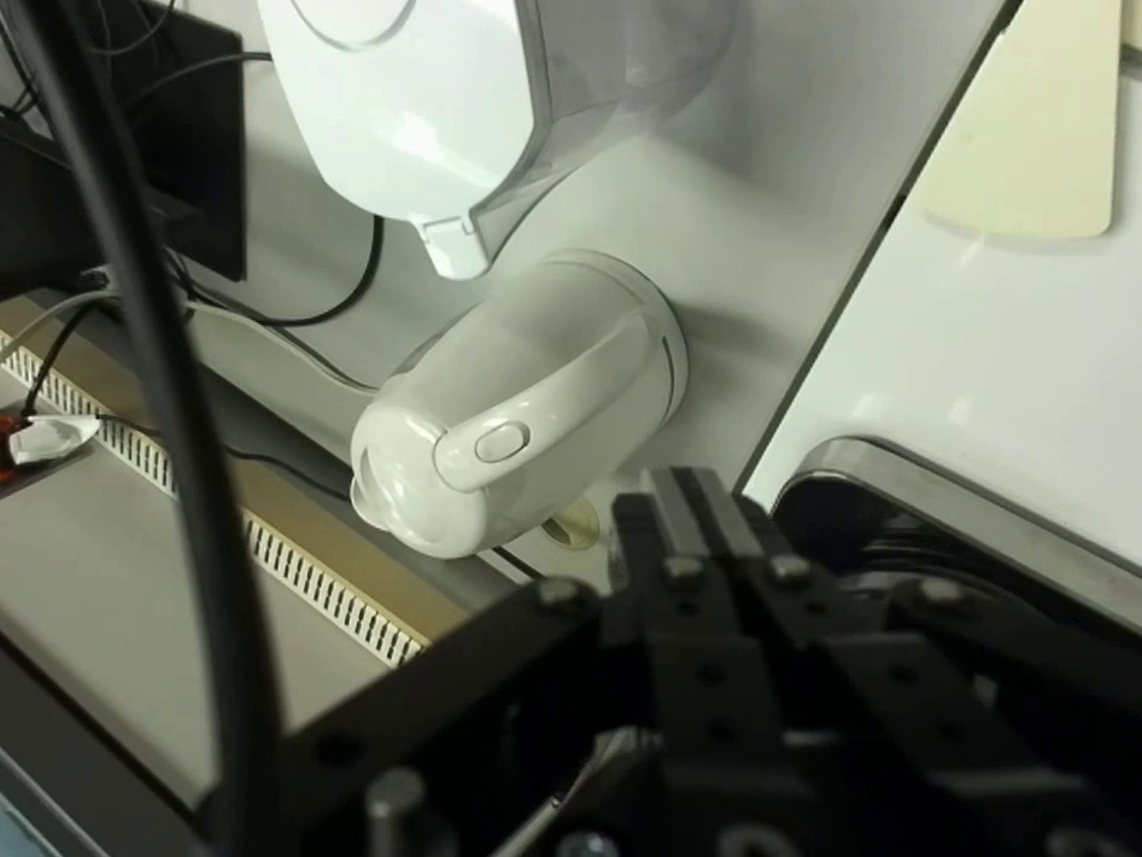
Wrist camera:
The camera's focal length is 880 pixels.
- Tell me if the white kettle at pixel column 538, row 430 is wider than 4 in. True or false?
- True.
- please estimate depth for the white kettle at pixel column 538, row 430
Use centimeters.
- Around 48.1 cm.
